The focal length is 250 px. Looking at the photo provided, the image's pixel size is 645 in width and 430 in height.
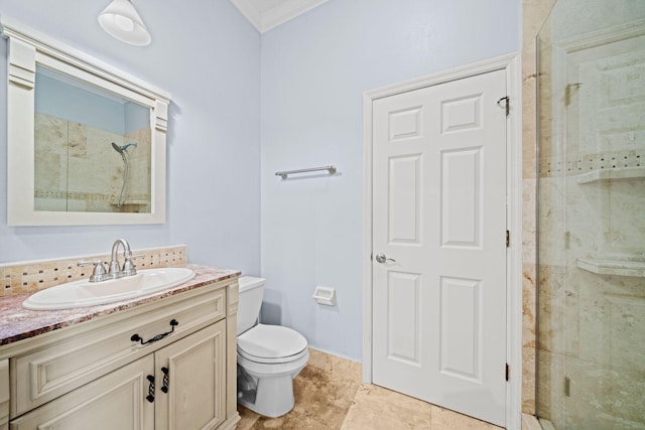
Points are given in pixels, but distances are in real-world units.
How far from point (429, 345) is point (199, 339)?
129 cm

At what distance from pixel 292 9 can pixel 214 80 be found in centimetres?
88

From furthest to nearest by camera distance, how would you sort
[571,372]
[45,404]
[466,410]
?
[466,410], [571,372], [45,404]

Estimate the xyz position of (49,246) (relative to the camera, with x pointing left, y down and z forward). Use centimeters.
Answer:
(115, 13, 106)

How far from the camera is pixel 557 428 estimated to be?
124cm

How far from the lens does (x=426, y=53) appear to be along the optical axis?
1.55 metres

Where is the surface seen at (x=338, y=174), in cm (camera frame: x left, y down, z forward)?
(-11, -29, 184)

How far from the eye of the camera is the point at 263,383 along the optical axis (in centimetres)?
146

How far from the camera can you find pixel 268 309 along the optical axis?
212cm

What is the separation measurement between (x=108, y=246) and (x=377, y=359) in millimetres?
1698

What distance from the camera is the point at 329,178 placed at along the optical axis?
1.87 meters

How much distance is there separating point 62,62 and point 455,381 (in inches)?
99.5

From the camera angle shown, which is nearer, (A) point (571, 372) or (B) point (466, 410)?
(A) point (571, 372)

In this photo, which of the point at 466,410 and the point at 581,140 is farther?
the point at 466,410

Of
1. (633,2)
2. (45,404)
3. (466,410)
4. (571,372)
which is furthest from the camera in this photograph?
(466,410)

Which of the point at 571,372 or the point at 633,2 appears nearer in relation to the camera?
the point at 633,2

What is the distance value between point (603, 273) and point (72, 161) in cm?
237

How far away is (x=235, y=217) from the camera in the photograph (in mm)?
1939

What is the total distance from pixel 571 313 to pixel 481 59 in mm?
1395

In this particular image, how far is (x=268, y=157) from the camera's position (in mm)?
2143

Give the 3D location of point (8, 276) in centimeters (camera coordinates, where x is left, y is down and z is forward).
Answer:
(117, 23, 94)

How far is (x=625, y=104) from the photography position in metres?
1.02

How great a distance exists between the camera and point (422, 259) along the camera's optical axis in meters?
1.55
